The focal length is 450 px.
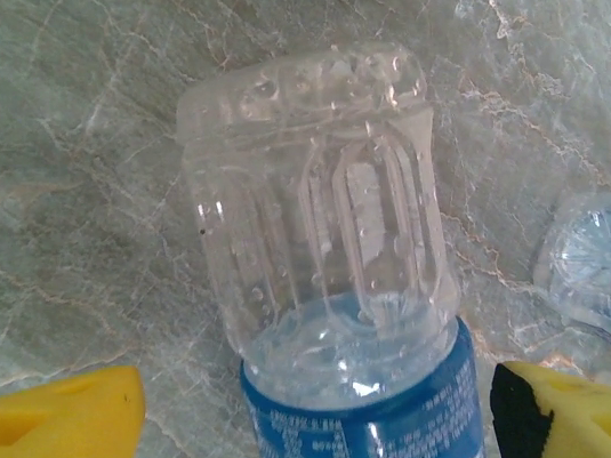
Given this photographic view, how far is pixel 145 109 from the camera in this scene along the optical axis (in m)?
0.12

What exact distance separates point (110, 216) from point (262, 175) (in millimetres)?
46

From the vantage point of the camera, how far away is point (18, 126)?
0.364ft

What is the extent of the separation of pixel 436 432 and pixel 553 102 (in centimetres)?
17.1

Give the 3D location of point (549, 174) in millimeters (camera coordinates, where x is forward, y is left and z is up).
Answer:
(210, -116, 26)

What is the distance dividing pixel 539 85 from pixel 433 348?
0.505 ft

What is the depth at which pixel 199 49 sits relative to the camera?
12.9 centimetres

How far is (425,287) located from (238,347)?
0.08 m

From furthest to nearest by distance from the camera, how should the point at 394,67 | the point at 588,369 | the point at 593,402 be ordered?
the point at 588,369
the point at 394,67
the point at 593,402

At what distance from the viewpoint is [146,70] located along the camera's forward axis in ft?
0.40

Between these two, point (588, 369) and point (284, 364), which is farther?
point (588, 369)

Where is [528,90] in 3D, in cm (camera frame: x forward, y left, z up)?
(19.7, -9.9, 6.2)

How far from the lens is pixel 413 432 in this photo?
0.10 m

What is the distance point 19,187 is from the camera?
0.11 m

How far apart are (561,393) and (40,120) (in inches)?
5.08

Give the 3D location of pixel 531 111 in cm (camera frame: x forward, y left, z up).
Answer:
(20.0, -10.2, 5.3)

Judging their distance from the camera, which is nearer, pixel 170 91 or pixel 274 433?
pixel 274 433

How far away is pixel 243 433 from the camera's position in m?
0.15

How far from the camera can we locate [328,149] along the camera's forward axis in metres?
0.15

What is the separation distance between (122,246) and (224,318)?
1.51 inches

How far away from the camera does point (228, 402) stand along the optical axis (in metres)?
0.15

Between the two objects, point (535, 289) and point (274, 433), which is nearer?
point (274, 433)

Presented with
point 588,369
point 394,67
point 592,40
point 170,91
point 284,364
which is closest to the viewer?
point 284,364
